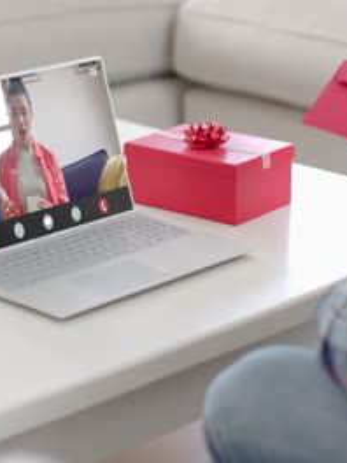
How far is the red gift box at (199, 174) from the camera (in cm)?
244.8
